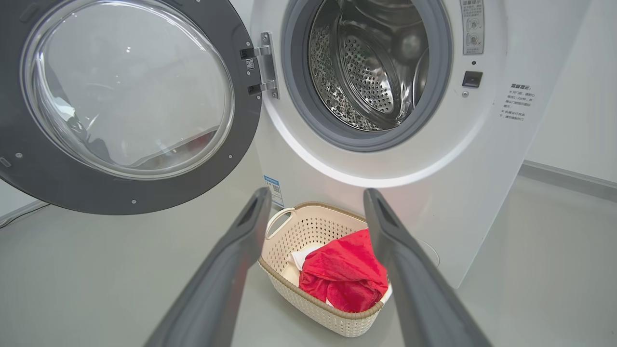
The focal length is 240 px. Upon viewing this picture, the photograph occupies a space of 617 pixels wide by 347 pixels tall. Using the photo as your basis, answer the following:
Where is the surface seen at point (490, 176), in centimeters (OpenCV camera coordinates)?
(27.3, -2.6, 34.8)

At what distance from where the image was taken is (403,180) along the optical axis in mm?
439

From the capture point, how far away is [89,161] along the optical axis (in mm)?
321

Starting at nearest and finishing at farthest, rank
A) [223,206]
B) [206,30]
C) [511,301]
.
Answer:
1. [206,30]
2. [511,301]
3. [223,206]

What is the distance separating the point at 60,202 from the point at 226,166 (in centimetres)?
26.3

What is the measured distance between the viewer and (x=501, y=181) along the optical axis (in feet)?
1.127

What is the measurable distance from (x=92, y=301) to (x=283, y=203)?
0.530m

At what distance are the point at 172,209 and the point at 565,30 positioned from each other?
979 mm

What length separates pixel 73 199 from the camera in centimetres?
33.6

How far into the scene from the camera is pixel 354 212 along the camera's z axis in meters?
0.547

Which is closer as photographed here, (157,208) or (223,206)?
(157,208)

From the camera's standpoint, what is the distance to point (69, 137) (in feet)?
0.958

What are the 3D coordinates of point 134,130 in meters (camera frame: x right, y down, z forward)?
(-0.256, -0.094, 0.345)

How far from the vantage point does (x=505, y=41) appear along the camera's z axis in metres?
0.268

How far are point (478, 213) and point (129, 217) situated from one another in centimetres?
98.8

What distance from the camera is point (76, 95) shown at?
290 mm

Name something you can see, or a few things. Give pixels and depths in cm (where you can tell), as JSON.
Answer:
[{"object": "bare steel drum", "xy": [370, 62]}, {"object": "white washing machine", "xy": [434, 168], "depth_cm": 39.4}, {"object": "cream basket", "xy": [309, 227], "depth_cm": 59.7}, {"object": "pale wall", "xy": [569, 96], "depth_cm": 64.2}, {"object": "washing machine door", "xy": [121, 92], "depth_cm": 32.0}]

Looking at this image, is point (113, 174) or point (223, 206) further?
point (223, 206)
